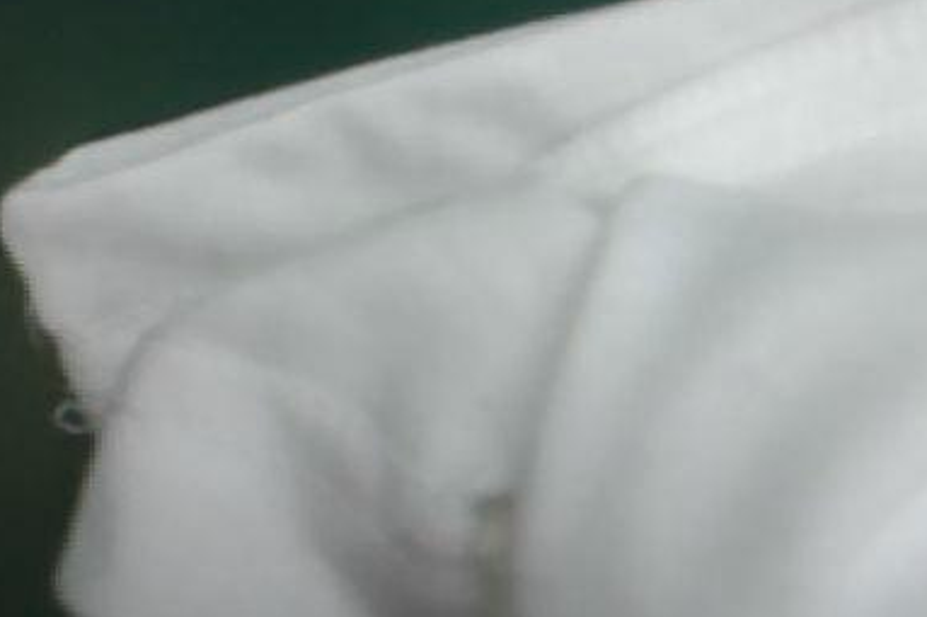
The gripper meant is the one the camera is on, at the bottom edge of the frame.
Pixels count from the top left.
[request] how should the end effector move to reach the cloth at (838, 381), relative to itself
In mm, please.
[reply] 36 to the right, then 25 up, then 1 forward
